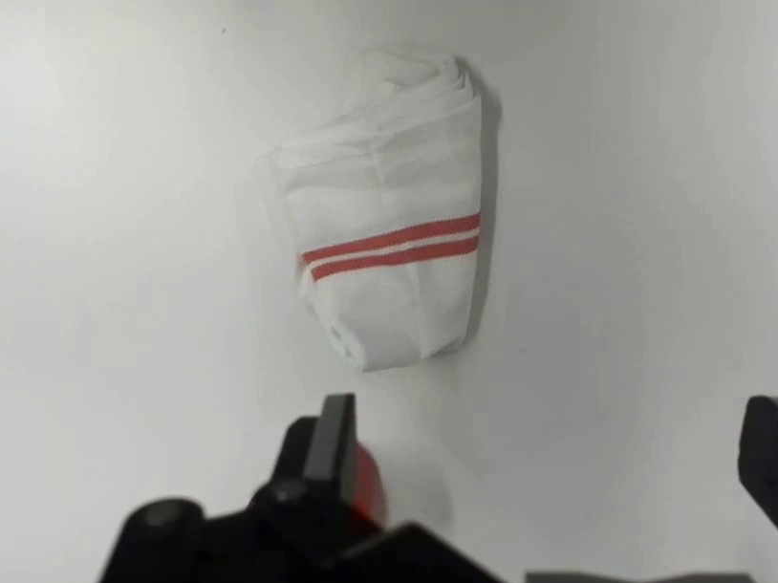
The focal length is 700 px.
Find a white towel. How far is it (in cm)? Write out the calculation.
Position in the image: (376, 178)
Edge pixels: (370, 52), (370, 369)
Apparent size = 369 − 52 = 317 px
Real size ≈ 20.7 cm
Distance = focal length × real size ÷ apparent size = 700 × 20.7 ÷ 317 = 45.7 cm
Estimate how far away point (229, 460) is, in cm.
55.4
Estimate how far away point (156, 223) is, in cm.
50.0
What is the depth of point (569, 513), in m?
0.540
